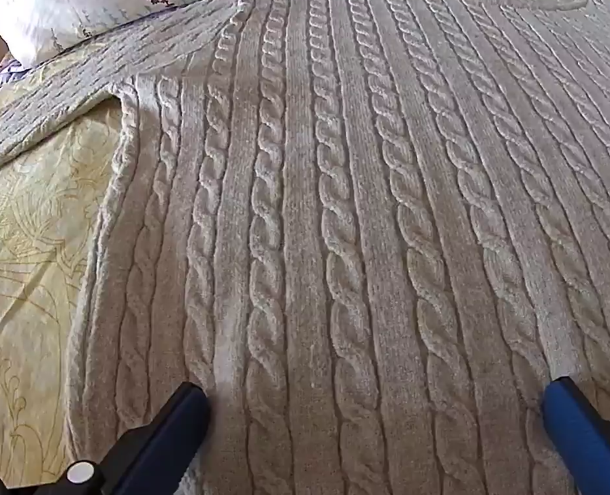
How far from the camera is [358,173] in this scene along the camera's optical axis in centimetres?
15.4

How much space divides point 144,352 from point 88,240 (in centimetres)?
7.2

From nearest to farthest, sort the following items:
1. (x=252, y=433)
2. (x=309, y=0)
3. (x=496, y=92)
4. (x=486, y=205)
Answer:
(x=252, y=433) < (x=486, y=205) < (x=496, y=92) < (x=309, y=0)

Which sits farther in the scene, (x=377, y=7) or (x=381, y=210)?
(x=377, y=7)

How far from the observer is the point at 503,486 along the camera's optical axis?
8.4 cm

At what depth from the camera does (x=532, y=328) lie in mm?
108

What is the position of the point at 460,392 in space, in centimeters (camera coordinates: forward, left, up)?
(10.2, -4.3, -4.1)

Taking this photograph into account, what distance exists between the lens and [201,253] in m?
0.145

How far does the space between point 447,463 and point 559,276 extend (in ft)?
0.241

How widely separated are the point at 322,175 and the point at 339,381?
82mm

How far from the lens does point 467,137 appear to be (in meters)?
0.159

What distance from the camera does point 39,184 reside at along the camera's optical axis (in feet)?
0.654

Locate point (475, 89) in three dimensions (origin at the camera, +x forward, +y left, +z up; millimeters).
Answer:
(180, -83, 82)

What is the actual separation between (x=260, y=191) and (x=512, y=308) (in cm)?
10.2

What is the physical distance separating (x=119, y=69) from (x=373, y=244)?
23.8cm

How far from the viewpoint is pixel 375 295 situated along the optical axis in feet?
0.407

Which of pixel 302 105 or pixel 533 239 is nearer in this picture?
pixel 533 239

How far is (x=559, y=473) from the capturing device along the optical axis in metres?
0.081

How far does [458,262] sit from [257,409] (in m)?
0.080

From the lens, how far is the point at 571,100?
0.555 ft

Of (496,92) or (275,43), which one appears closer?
(496,92)

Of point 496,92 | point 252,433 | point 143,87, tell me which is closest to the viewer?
point 252,433

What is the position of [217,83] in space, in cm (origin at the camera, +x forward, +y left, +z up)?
(19.7, 4.9, 8.7)
